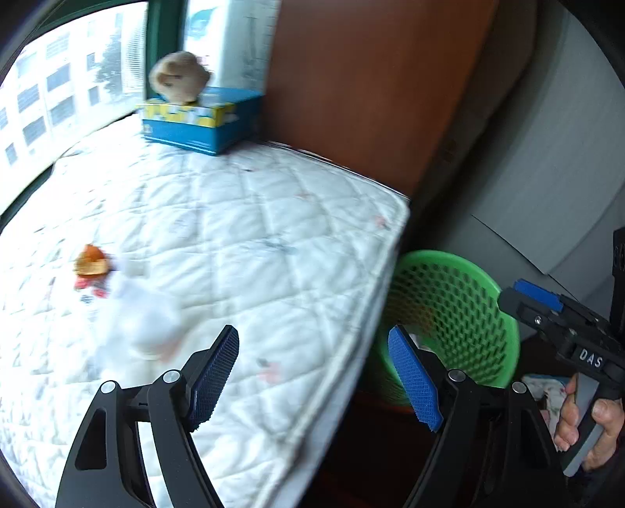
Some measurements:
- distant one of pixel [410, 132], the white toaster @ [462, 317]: no white toaster in view
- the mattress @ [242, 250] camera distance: 241 mm
